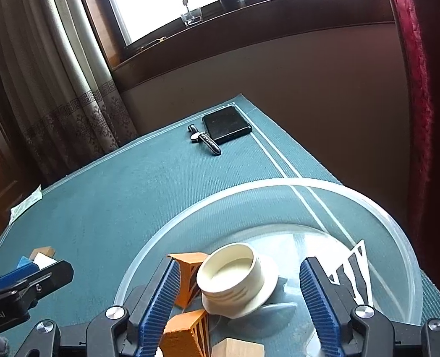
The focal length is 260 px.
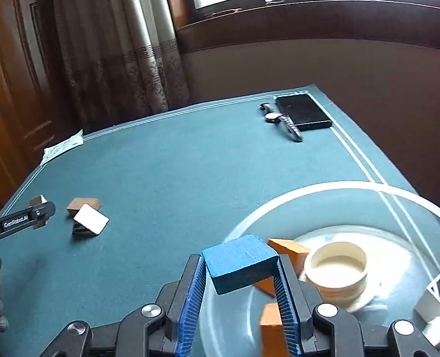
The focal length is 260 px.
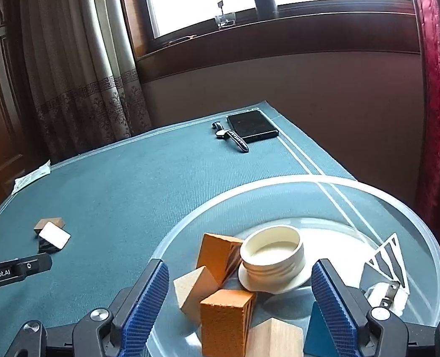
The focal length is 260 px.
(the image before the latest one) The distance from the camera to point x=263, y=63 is 778 millimeters.
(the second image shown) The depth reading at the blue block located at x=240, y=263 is 112 millimeters.
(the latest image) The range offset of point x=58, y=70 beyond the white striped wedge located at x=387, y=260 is 789 millimeters.
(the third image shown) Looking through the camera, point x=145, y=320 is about 83 millimeters away.
